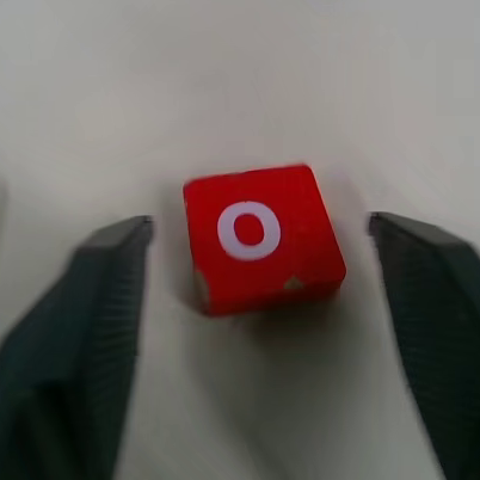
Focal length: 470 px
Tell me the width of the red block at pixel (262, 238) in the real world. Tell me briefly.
The red block at pixel (262, 238): about 31 mm.

